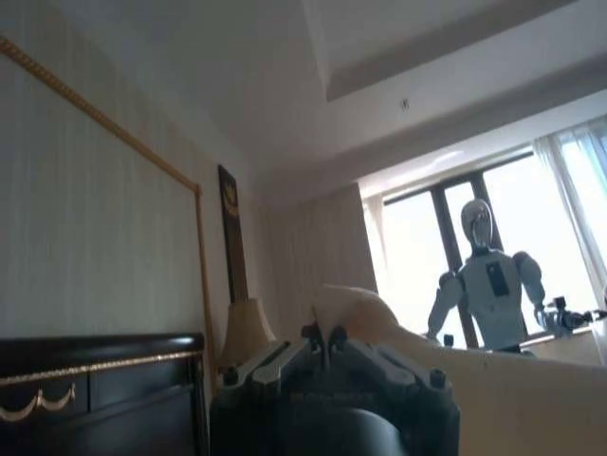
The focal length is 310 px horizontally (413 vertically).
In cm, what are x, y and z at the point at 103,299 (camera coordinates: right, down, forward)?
(-85.8, 21.7, 128.5)

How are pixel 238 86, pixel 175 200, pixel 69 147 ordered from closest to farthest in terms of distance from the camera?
1. pixel 69 147
2. pixel 175 200
3. pixel 238 86

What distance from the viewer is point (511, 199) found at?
171.56 inches

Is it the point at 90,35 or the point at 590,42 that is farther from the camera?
the point at 590,42

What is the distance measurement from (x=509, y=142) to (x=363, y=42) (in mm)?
2442

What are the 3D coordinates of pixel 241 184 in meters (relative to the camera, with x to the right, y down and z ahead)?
(-0.679, -0.350, 3.135)

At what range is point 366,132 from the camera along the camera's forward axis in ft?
10.694

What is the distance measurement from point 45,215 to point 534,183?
17.187 ft

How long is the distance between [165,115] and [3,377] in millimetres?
1456

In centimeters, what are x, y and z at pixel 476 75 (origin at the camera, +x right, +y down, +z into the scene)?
(157.6, -108.9, 288.0)

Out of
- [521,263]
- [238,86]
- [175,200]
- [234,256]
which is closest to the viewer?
[521,263]

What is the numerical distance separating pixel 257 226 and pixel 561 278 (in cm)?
391.8

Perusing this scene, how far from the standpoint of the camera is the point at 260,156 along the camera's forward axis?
3198 millimetres

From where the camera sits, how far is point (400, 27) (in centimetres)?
238.5

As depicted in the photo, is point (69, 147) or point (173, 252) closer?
point (69, 147)

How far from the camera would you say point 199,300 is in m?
1.987

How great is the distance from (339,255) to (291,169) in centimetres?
92.0

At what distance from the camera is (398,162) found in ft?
11.487

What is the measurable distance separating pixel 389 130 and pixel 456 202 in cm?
180.0

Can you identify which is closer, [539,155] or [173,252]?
[173,252]

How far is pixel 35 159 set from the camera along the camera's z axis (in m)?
1.116

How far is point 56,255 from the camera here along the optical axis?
112.2 centimetres

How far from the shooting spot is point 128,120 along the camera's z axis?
1.654 meters
